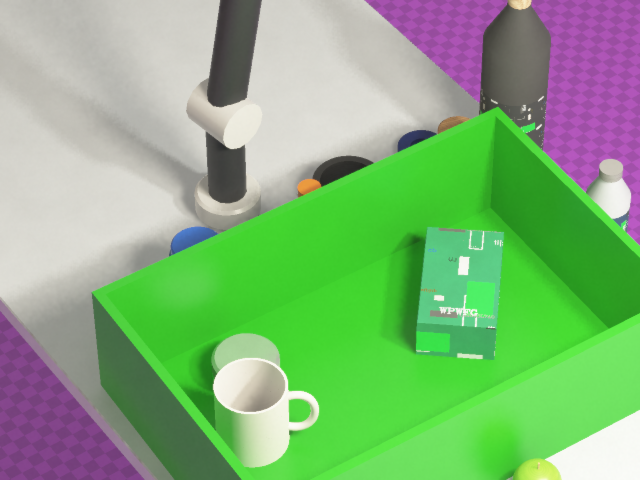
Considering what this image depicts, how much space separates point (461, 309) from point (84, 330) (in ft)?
1.583

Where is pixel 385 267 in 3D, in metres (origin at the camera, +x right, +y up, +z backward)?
(0.085, -0.036, -3.425)

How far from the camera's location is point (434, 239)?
3.375 m

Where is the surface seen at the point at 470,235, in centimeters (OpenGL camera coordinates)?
(19.3, 0.6, -337.9)

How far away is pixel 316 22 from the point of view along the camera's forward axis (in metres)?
3.769

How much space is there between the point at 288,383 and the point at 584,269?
405mm

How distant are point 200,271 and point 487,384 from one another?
38.6cm

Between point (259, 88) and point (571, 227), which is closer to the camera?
point (571, 227)

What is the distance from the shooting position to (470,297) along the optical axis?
3.303 metres

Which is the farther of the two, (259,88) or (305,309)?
(259,88)

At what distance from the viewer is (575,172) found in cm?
446.4

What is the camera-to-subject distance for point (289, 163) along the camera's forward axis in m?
3.566

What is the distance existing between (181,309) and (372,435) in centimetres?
28.5

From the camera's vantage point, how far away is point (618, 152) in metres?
4.498

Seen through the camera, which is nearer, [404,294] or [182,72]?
[404,294]

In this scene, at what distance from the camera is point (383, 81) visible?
12.074 ft

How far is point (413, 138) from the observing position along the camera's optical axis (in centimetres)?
357.1
